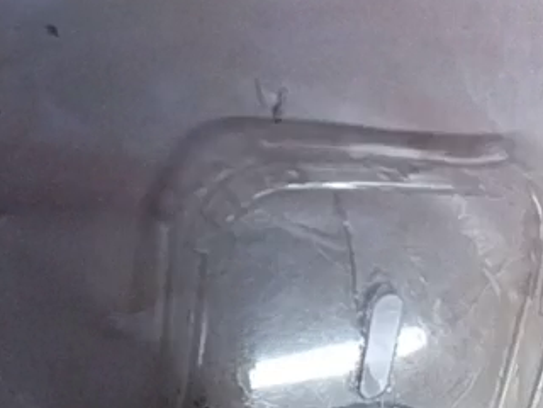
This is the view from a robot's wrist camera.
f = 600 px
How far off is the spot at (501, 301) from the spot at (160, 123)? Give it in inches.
Best guess: 3.1 inches.

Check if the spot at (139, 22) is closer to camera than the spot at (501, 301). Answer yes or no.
yes

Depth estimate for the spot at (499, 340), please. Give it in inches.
Close to 4.8 inches.

